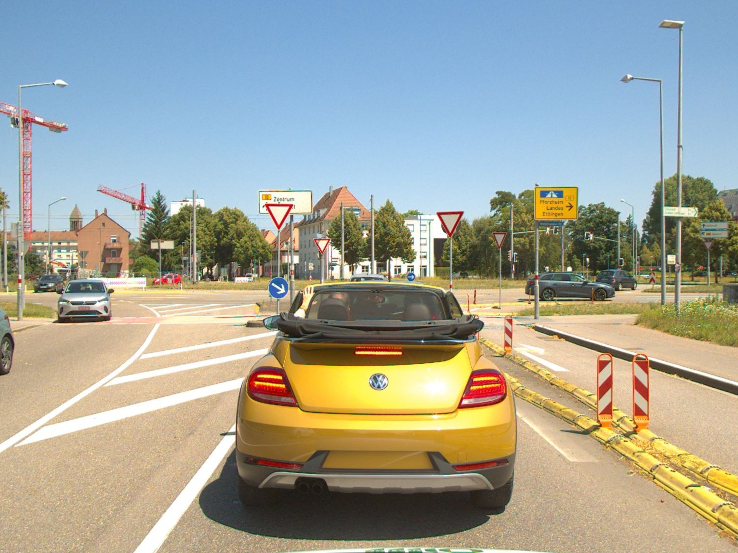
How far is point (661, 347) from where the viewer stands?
1464cm

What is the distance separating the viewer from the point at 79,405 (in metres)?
9.02

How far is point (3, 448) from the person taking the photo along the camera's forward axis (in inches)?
266

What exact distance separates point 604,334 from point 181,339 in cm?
1016

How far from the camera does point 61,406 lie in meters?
8.86

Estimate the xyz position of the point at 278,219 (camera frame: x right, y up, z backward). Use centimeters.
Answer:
(-257, 157, -2127)

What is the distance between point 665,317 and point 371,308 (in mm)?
15973

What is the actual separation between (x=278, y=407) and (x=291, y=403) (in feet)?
0.31

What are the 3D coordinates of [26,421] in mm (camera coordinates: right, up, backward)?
(-3639, -1473, -8003)

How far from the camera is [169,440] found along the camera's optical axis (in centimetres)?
693

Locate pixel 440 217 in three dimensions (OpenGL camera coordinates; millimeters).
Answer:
(2073, 1646, -21613)

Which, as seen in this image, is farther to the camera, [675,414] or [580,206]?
[580,206]

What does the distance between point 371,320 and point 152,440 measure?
2.62 meters

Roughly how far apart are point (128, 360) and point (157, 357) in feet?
1.79

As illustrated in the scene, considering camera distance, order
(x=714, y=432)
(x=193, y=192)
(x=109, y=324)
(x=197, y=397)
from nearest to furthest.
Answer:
(x=714, y=432) → (x=197, y=397) → (x=109, y=324) → (x=193, y=192)

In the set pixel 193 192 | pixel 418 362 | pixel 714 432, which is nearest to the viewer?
pixel 418 362

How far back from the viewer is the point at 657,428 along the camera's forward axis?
295 inches

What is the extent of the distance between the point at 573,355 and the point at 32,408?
978 cm

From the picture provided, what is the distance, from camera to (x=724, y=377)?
10599mm

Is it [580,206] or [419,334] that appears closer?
[419,334]

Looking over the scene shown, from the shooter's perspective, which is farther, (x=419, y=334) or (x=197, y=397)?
(x=197, y=397)

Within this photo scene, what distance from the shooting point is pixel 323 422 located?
424cm

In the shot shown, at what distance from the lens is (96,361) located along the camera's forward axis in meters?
14.1
